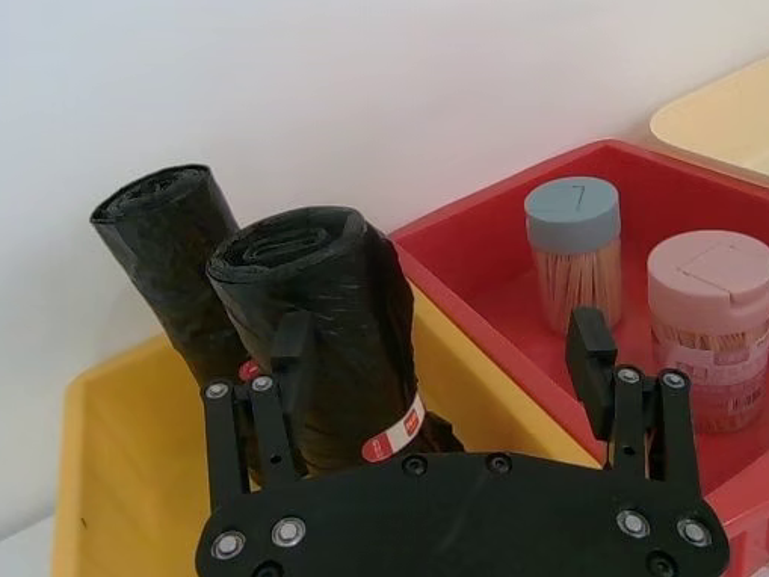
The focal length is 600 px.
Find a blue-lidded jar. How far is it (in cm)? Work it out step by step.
Location: (574, 249)
Opposite edges: (534, 256), (620, 250)
Size in pixels = √((620 − 534)² + (256 − 250)²) = 86 px
Actual size ≈ 4.4 cm
Depth = focal length × actual size ÷ size in pixels = 600 × 4.4 ÷ 86 = 30.7 cm
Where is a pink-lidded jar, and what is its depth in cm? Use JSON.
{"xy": [713, 317], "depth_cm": 22.9}
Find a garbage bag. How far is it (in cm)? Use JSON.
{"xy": [324, 327], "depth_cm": 16.6}
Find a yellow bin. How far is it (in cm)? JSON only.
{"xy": [112, 508], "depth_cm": 25.9}
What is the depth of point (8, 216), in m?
0.266
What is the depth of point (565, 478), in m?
0.114
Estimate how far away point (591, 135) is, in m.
0.408
